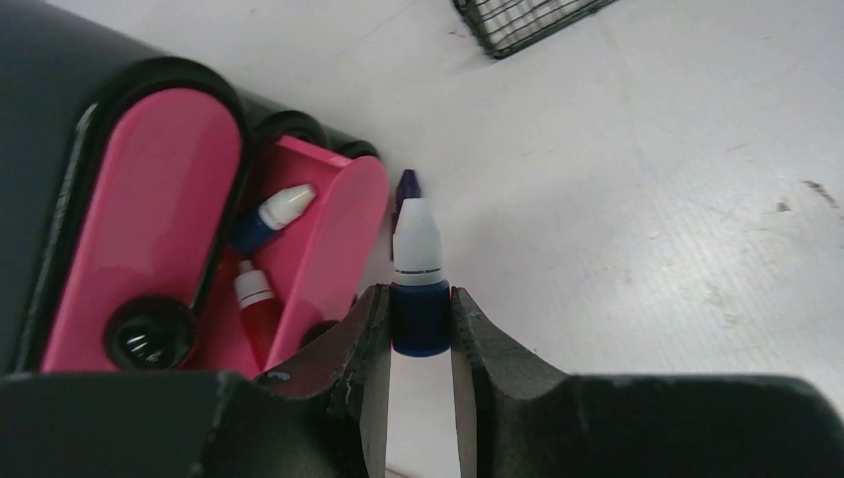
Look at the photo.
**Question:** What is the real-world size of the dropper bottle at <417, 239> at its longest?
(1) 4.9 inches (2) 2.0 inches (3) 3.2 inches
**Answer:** (2) 2.0 inches

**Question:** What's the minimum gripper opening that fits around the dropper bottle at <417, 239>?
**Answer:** 0.6 inches

